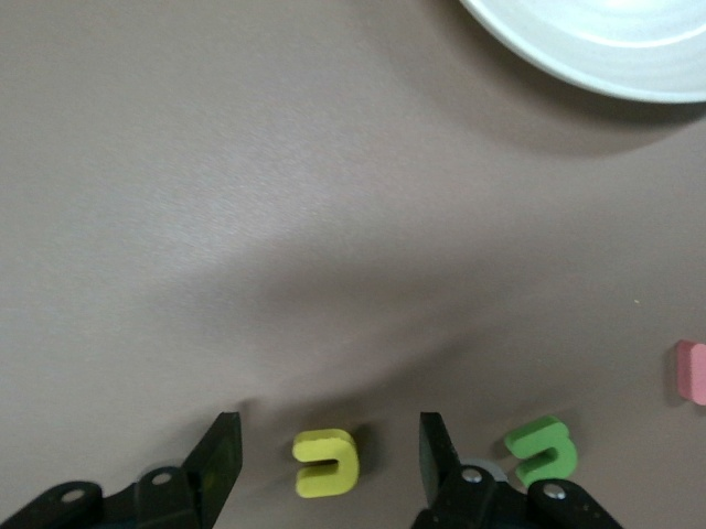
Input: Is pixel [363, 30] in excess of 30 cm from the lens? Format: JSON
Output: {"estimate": false}
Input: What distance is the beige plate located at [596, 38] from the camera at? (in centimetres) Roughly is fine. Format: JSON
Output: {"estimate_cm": 16}
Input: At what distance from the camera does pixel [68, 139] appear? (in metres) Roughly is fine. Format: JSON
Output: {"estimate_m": 0.16}
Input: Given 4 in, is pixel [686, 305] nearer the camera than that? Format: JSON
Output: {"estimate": false}
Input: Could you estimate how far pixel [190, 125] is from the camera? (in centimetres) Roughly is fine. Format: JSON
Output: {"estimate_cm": 16}
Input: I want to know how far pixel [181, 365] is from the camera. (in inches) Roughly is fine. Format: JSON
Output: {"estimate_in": 7}
